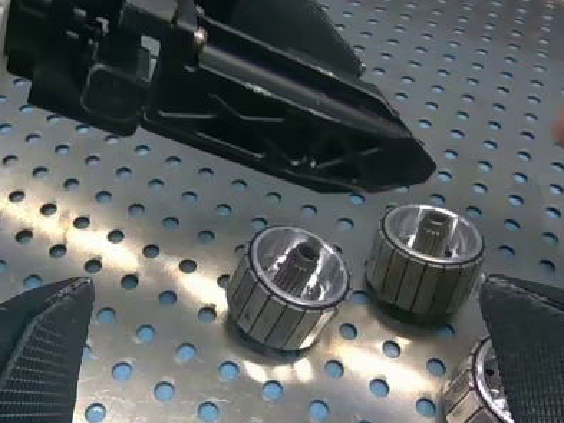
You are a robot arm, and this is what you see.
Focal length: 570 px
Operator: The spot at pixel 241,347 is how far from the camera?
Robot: Somewhere near 0.200 metres.
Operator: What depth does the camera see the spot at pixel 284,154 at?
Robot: Around 0.150 metres.
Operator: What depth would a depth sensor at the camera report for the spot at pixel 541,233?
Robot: 0.259 metres or so.
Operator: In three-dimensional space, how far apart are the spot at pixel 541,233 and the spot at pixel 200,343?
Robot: 0.159 metres or so.
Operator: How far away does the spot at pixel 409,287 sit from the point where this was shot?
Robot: Maybe 0.206 metres.
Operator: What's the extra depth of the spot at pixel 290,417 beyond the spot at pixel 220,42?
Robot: Around 0.058 metres deeper.
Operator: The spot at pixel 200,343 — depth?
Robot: About 0.198 metres.
